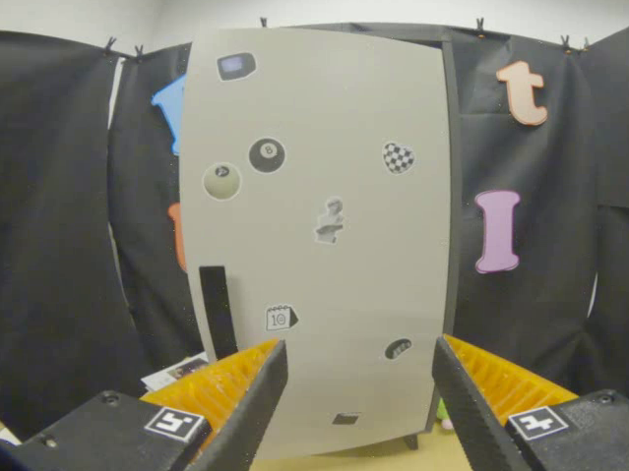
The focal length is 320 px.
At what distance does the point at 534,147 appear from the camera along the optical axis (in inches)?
32.89

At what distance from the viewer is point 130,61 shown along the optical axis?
0.93 m

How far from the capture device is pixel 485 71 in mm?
823

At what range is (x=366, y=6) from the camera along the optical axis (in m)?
0.85

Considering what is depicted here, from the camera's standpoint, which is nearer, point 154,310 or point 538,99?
point 538,99

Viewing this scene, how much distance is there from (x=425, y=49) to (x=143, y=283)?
118.2cm

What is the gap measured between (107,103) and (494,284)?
1.60 m

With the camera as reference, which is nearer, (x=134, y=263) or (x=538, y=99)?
(x=538, y=99)

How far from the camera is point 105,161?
96.6cm

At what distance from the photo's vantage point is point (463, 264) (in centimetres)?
95.9

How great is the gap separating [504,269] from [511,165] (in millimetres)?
406

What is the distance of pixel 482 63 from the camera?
819 mm

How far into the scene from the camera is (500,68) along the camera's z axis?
0.81 meters

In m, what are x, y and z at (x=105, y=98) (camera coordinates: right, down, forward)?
(-0.808, -0.560, 0.880)

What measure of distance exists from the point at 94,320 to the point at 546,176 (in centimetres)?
166.5

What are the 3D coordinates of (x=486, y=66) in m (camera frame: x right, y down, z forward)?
(0.576, -0.668, 0.818)

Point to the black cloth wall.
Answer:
(8, 235)
